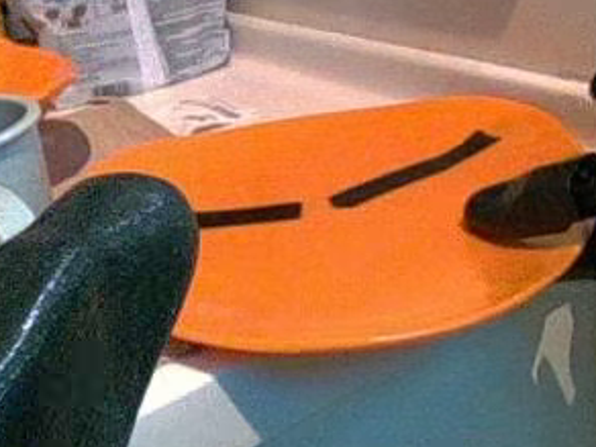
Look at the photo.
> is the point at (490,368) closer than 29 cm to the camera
Nope
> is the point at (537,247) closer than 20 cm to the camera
Nope
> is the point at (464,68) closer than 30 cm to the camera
Nope
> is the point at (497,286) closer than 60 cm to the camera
Yep
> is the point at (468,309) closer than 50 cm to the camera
Yep
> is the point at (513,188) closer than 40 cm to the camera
Yep
